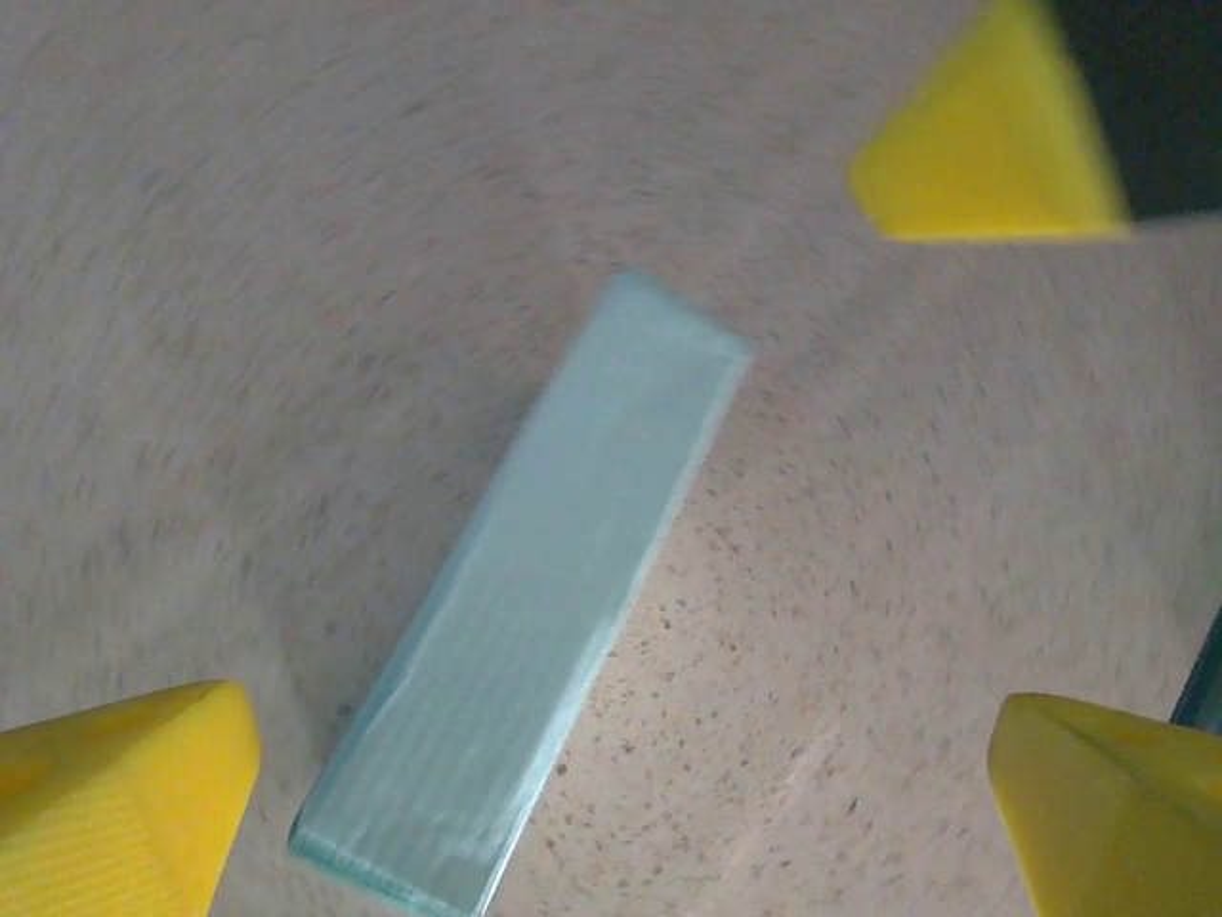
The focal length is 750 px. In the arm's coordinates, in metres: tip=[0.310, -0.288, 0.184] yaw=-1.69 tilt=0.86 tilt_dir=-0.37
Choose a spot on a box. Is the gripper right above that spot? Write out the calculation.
Box: pixel (526, 612)
Spot straight below the gripper: (530, 729)
Gap right in the picture ≈ -0.002 m
Gap up in the picture ≈ 0.024 m
Picture right, in the arm's axes = (cos(yaw), sin(yaw)) = (cos(-1.69), sin(-1.69)) = (-0.119, -0.993)
Picture up, in the arm's axes = (-sin(yaw), cos(yaw)) = (0.993, -0.119)
Move = gap right × picture right + gap up × picture up = -0.002 × (-0.119, -0.993) + 0.024 × (0.993, -0.119) = (0.024, -0.001) m
Goal = tip + move = (0.310, -0.288) + (0.024, -0.001) = (0.334, -0.289) m
Length of the move = √(0.024² + (-0.001)²) = 0.024 m
Lined up (within 0.02 m)? 0.024 ≥ 0.02, so no
